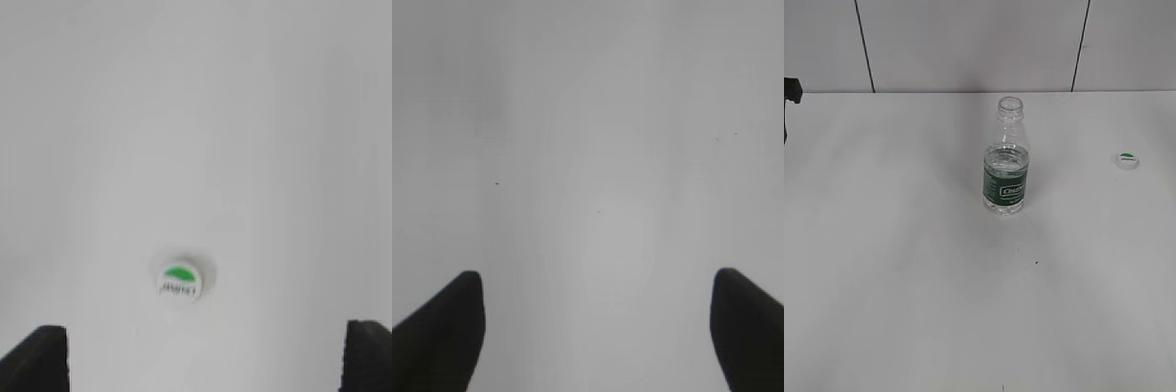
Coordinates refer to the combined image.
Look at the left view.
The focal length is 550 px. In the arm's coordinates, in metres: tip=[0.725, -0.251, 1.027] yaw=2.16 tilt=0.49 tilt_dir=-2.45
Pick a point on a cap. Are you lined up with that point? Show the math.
Cap: pixel (179, 277)
Going straight down, the gripper lands at: (219, 310)
Error right in the image ≈ -0.026 m
Error up in the image ≈ 0.021 m
Image right, in the arm's axes = (cos(yaw), sin(yaw)) = (cos(2.16), sin(2.16)) = (-0.556, 0.831)
Image up, in the arm's axes = (-sin(yaw), cos(yaw)) = (-0.831, -0.556)
Move = error right · image right + error up · image up = -0.026 · (-0.556, 0.831) + 0.021 · (-0.831, -0.556) = (-0.003, -0.033) m
New position = tip + move = (0.725, -0.251) + (-0.003, -0.033) = (0.722, -0.284) m
Distance to move = √((-0.003)² + (-0.033)²) = 0.033 m
Lined up (within 0.02 m)? 0.033 ≥ 0.02, so no
